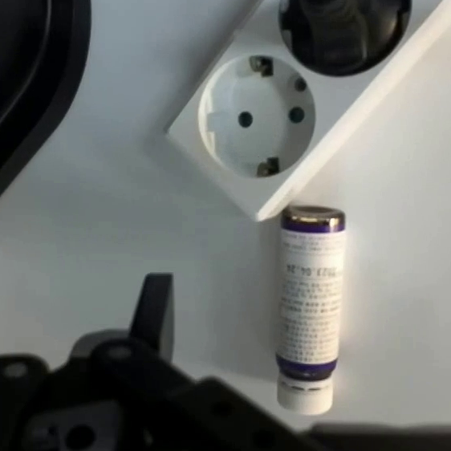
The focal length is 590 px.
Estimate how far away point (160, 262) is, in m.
0.256
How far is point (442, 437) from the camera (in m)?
0.096
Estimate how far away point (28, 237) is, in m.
0.279
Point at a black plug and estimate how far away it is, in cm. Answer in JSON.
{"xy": [344, 14], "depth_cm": 15.0}
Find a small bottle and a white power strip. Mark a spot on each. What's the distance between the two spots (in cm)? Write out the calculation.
Small bottle: at (310, 299), depth ≈ 21.4 cm
White power strip: at (261, 119), depth ≈ 20.7 cm
Difference in the image plane ≈ 6.7 cm
Depth difference = 21.4 - 20.7 = 0.7 cm
Distance = √(difference in the image plane² + depth difference²) = √(6.7² + 0.7²) = 6.7 cm
